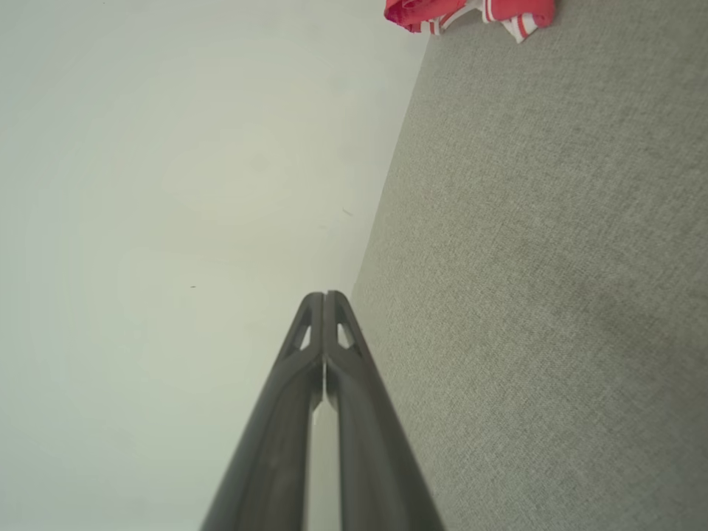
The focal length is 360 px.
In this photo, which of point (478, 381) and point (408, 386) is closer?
point (478, 381)

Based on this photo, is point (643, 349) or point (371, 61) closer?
point (643, 349)

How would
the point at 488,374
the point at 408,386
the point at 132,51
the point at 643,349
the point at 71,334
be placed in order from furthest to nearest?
the point at 71,334 → the point at 132,51 → the point at 408,386 → the point at 488,374 → the point at 643,349

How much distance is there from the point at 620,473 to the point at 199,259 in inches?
21.81

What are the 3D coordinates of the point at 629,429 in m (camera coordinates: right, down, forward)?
(0.099, 0.059, 0.125)

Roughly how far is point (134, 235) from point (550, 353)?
0.55 meters

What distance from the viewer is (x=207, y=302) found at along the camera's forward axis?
57.8cm

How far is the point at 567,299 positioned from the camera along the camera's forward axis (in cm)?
15.8

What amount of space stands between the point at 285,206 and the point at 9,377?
53.9cm

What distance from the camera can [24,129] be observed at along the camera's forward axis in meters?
0.45

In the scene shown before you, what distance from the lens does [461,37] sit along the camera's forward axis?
0.30 m

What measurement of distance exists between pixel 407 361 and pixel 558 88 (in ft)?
0.65

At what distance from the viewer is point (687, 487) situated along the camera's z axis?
0.349 feet

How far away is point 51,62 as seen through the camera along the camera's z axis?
44.3 centimetres

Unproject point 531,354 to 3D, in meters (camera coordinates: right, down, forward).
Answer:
(0.084, 0.042, 0.170)

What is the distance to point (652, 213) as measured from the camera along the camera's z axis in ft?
0.44

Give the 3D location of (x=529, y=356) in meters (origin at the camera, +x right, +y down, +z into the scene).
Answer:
(0.083, 0.043, 0.170)

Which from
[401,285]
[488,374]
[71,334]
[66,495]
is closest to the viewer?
[488,374]

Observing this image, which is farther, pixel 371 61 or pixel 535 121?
pixel 371 61

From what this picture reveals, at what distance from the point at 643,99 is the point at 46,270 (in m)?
0.67

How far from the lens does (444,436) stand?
217 mm

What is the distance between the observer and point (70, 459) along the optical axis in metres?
0.62

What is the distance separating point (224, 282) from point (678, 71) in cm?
55.7
